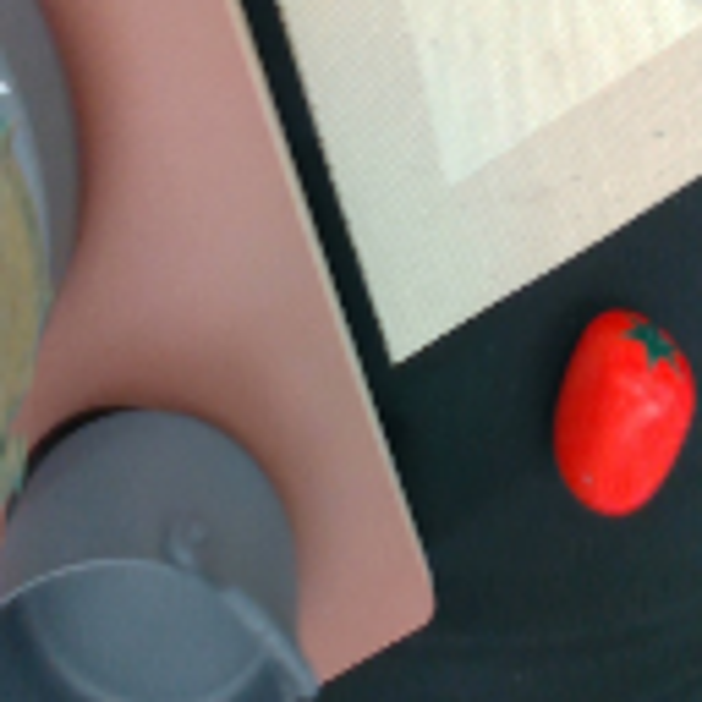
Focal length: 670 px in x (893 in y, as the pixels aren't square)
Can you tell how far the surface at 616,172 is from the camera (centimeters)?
about 27.6 centimetres

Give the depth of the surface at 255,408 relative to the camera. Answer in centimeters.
about 26.3 centimetres

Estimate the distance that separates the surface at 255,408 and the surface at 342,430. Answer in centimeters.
about 3.6 centimetres

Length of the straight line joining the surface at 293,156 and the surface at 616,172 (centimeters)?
about 13.3 centimetres

